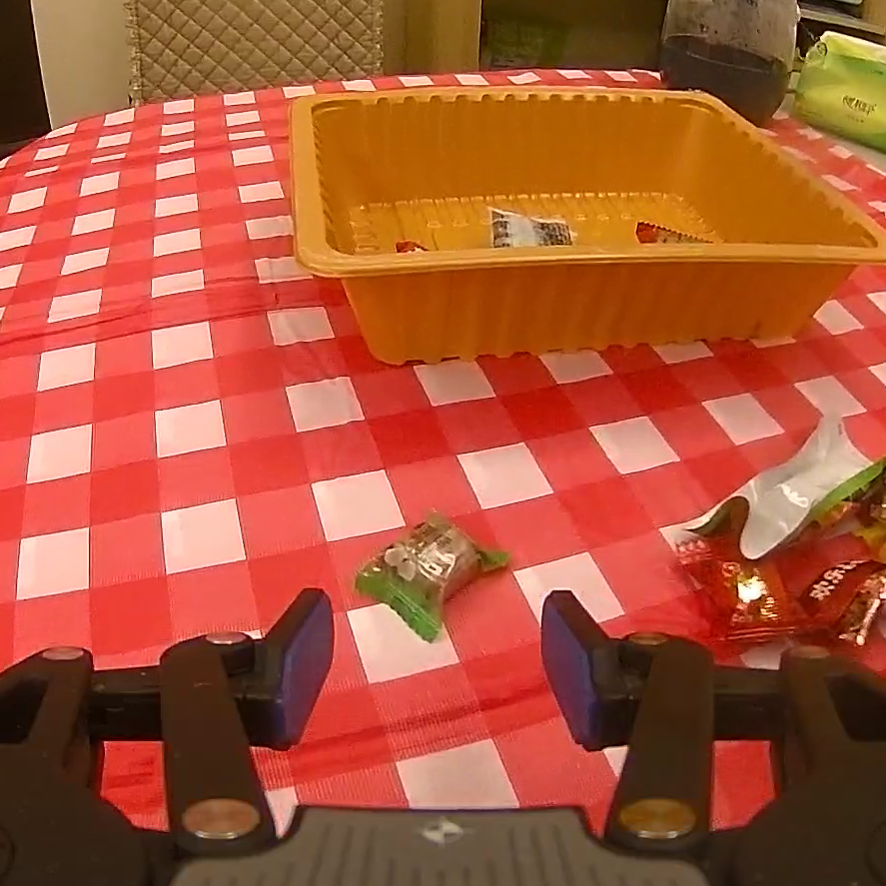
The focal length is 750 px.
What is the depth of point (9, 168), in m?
0.506
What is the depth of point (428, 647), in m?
0.214
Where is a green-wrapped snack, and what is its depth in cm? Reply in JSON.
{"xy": [435, 560], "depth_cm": 22.1}
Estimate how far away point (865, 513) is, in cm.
23.8
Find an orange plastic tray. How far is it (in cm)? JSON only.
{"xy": [407, 164], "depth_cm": 42.2}
